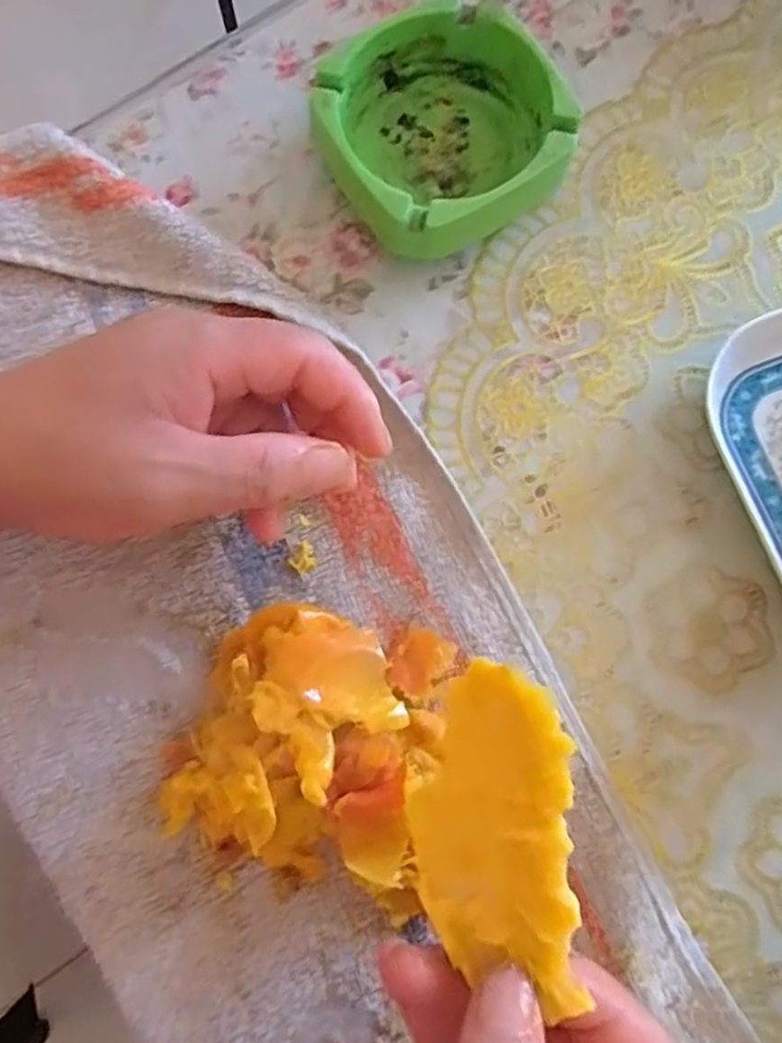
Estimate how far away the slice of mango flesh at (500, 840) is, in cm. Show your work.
Edge pixels: (518, 669), (543, 1020)
Real size ≈ 9.7 cm
Size in pixels = √((543 − 518)² + (1020 − 669)²) = 352 px
Focal length ≈ 730 px
Depth = focal length × real size ÷ size in pixels = 730 × 9.7 ÷ 352 = 20.1 cm
